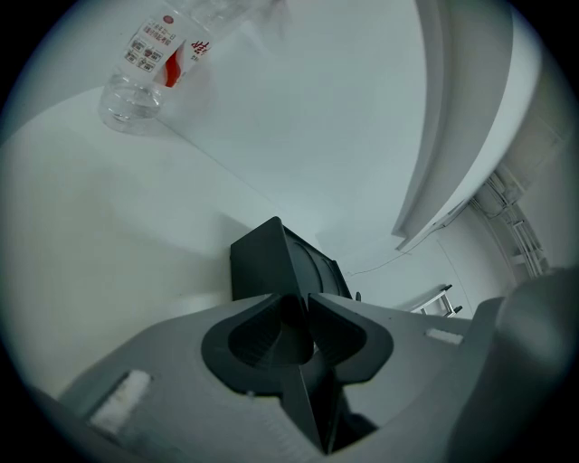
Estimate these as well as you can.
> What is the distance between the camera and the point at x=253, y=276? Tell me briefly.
The point at x=253, y=276 lies at roughly 128 millimetres from the camera.
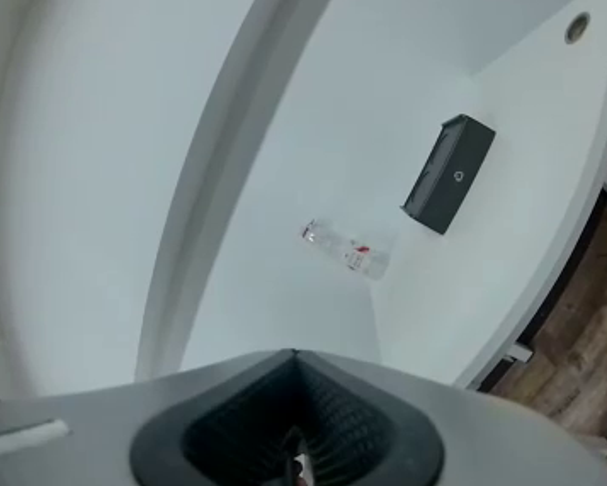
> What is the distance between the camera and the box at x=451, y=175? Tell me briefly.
The box at x=451, y=175 lies at roughly 461 millimetres from the camera.
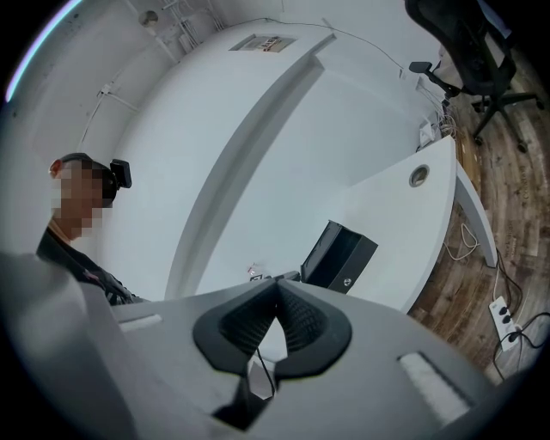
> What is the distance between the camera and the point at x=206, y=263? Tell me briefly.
The point at x=206, y=263 lies at roughly 782 millimetres from the camera.
